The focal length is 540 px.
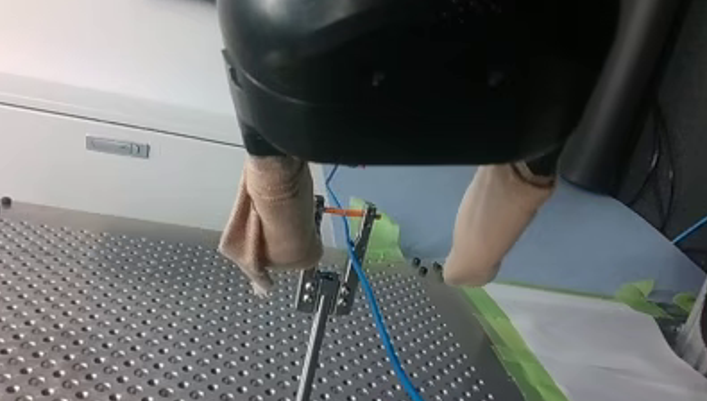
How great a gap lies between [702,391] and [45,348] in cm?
62.6

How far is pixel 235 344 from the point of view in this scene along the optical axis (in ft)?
1.436

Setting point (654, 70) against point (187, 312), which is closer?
point (187, 312)

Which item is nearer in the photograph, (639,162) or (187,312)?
(187,312)

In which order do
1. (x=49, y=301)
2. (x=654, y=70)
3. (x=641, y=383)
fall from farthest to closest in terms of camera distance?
(x=654, y=70)
(x=641, y=383)
(x=49, y=301)

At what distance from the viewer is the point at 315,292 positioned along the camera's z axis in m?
0.289

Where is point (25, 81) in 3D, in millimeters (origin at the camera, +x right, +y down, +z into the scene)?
(-683, -248, 1149)

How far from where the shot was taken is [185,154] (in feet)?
3.578

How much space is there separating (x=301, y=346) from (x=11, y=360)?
0.677ft

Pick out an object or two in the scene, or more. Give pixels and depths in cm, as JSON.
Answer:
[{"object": "clip post", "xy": [328, 296], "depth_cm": 29.1}]

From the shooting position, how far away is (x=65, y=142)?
41.25 inches

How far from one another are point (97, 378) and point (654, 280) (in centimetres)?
82.0

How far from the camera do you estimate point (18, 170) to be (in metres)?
1.045

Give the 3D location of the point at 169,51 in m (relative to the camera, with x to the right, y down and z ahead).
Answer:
(-0.409, -0.332, 1.224)

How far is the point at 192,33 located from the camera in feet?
4.025

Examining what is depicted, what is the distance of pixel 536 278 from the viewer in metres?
0.774

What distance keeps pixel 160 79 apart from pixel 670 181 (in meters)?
1.087

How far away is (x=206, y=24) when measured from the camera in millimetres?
1229
